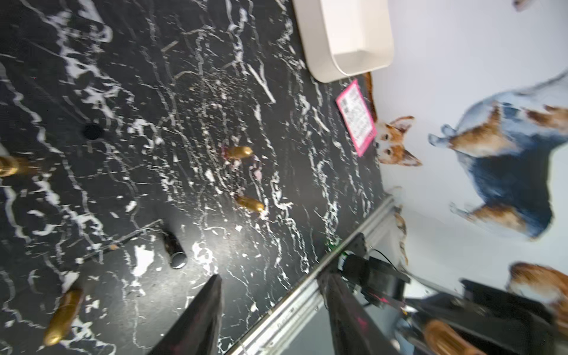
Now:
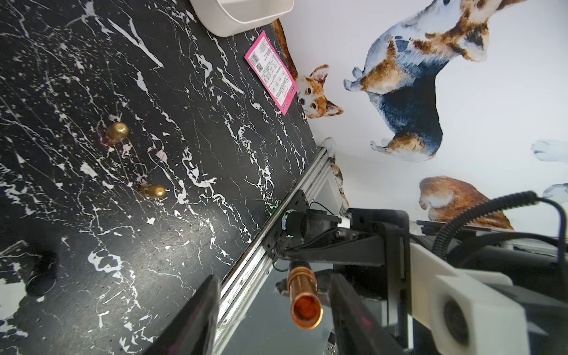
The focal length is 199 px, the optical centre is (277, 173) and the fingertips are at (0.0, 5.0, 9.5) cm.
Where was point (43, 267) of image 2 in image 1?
[174, 245]
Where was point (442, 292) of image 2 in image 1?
out of view
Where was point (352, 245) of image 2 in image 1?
[483, 321]
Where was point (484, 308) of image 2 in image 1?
out of view
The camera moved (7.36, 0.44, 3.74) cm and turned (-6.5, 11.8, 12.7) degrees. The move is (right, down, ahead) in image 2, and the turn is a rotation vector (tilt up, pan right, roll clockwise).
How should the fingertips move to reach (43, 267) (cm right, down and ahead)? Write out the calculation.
Same point in image 1: (174, 245)
Lens distortion: small
With the camera's turn undone = (174, 245) rotated by (6.5, -11.8, -12.7) degrees = (140, 255)
Shift in x = 140 − 43 = 97 px
Pixels from centre = 140 − 277 = -137 px
Depth = (focal length × move right − pixels from centre × move ahead) ÷ shift = (199 × 7.36 − (-137) × 3.74) ÷ 97 = (1464.64 − (-512.38)) ÷ 97 = 1977.02 ÷ 97 = 20.4 cm
Right of the camera ≈ -24.1 cm
Down from the camera ≈ 9.1 cm
Offset = (right, down, depth) − fingertips = (-24.1, 9.1, 20.4) − (0.0, 5.0, 9.5) = (-24.1, 4.1, 10.9) cm
Between the fingers? no
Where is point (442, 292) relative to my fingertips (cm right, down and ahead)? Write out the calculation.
Same point in image 1: out of view, so can't triangulate
Depth ≈ 10.6 cm
Right of the camera ≈ 8.8 cm
Down from the camera ≈ 6.0 cm
Offset = (right, down, depth) − fingertips = (8.8, 6.0, 10.6) − (0.0, 5.0, 9.5) = (8.8, 1.0, 1.1) cm
Between the fingers? no
